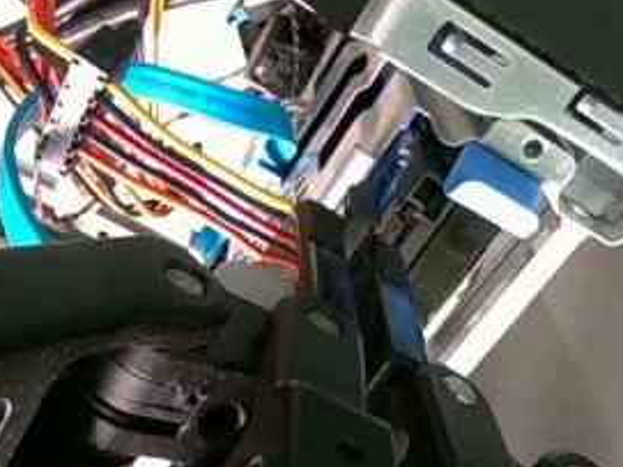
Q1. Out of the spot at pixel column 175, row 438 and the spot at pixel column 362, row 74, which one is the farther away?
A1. The spot at pixel column 362, row 74

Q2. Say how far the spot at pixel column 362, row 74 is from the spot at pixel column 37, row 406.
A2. 13.8 cm

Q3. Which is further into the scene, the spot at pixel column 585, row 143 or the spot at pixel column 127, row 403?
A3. The spot at pixel column 585, row 143

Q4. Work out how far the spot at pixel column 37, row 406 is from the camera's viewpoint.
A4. 9.6 cm

